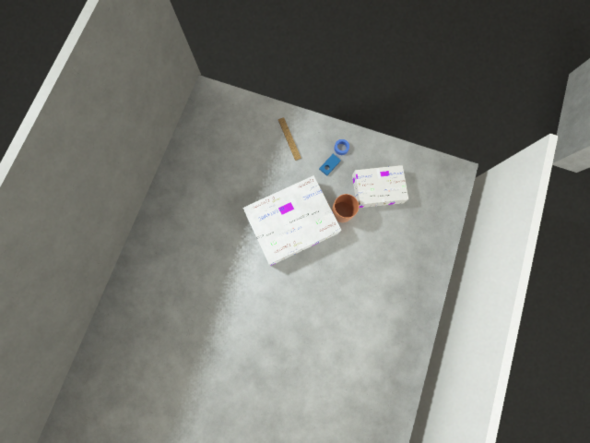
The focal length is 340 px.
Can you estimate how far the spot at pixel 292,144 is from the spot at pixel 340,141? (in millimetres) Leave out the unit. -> 155
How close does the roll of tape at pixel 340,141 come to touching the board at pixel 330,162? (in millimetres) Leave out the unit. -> 13
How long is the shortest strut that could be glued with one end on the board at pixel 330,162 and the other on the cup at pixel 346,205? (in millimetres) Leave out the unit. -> 93
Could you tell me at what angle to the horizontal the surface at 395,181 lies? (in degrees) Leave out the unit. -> 0
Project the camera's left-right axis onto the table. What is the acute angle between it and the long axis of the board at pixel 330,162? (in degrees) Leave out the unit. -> 48
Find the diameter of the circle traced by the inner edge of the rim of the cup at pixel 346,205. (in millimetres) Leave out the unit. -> 69
